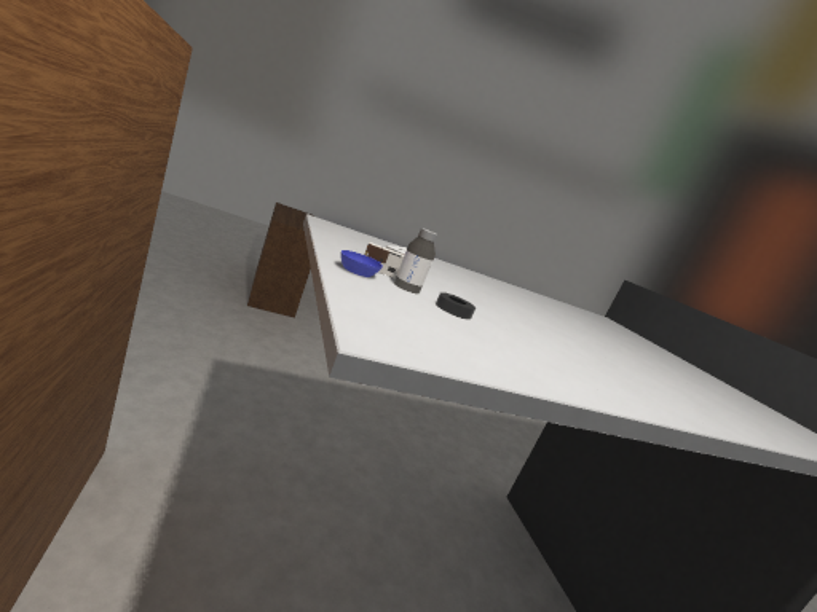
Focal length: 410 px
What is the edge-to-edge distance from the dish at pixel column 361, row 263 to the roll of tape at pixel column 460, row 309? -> 11 cm
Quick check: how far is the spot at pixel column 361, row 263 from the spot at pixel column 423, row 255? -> 11 cm
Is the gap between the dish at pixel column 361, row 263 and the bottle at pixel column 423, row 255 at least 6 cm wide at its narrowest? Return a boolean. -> False
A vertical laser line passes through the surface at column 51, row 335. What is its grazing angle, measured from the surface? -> 0°
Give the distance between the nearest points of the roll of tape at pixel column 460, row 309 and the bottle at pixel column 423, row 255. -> 4 cm
